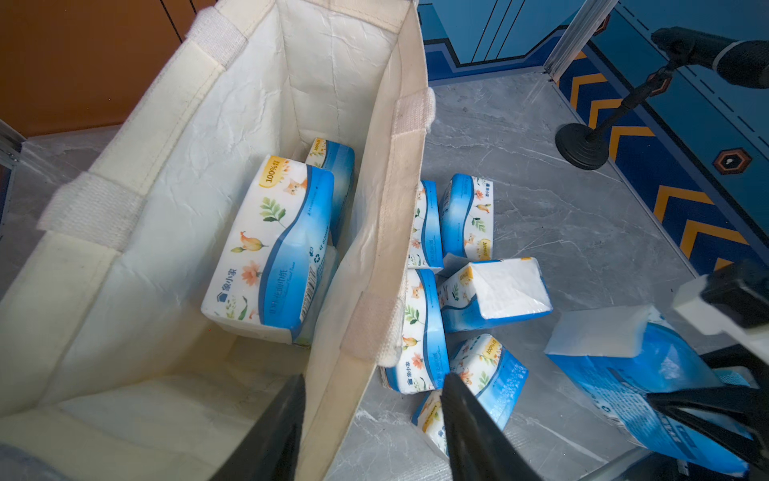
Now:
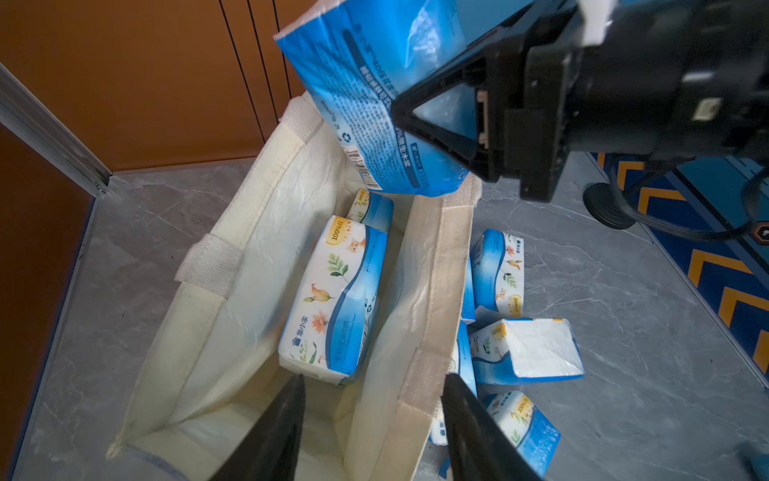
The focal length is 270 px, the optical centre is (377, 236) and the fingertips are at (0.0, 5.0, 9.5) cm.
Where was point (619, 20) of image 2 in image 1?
out of view
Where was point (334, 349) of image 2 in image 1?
[269, 302]
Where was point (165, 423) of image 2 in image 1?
[34, 403]
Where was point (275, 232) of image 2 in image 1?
[194, 176]
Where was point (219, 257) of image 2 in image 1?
[106, 202]
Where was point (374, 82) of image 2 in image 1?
out of view
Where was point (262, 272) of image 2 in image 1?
[178, 222]
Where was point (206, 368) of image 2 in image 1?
[98, 335]
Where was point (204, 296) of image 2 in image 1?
[83, 249]
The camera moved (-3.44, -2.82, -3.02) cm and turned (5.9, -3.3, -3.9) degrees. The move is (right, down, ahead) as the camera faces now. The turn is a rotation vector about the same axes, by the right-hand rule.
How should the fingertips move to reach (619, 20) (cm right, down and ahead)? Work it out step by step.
Same point in image 1: out of view, so can't triangulate
Depth by eye ≈ 11.2 cm
Right of the camera ≈ 10.1 cm
Down from the camera ≈ -8.4 cm
From the fingertips = (right, down, depth) - fingertips = (10.1, -8.4, 11.2) - (0.0, 5.0, 9.5) = (10.1, -13.4, 1.7) cm
Is that point where the fingertips would close? no
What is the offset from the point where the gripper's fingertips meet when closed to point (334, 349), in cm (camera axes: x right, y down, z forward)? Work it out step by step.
Same point in image 1: (269, 302)
Lens distortion: small
Corrected for the turn = (269, 302) rotated by (-5.9, 3.3, 3.9) degrees = (279, 323)
Parallax in x = 279 - 334 = -55 px
Pixels from centre = 279 - 377 = -98 px
Depth = (focal length * move right - pixels from centre * move ahead) / parallax = (270 * (-3.44) - (-98) * (-3.02)) / (-55) = (-928.8 - 295.96) / (-55) = -1224.76 / (-55) = 22.3 cm
Right of the camera ≈ -3.5 cm
Down from the camera ≈ 8.7 cm
From the fingertips = (right, down, depth) - fingertips = (-3.5, 8.7, 22.3) - (0.0, 5.0, 9.5) = (-3.5, 3.7, 12.8) cm
Is that point where the fingertips would close? no
